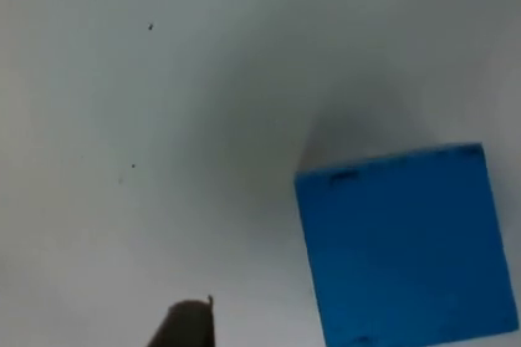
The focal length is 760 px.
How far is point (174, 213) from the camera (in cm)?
25.2
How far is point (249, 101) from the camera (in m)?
0.25
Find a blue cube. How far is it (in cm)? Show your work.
Position in the image: (403, 239)
Edge pixels: (389, 157), (423, 346)
Size in the image = √((423 − 389)² + (346 − 157)²) = 192 px
Actual size ≈ 4.9 cm
Distance = focal length × actual size / size in the image = 760 × 4.9 / 192 = 19.4 cm
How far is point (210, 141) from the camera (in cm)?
25.2
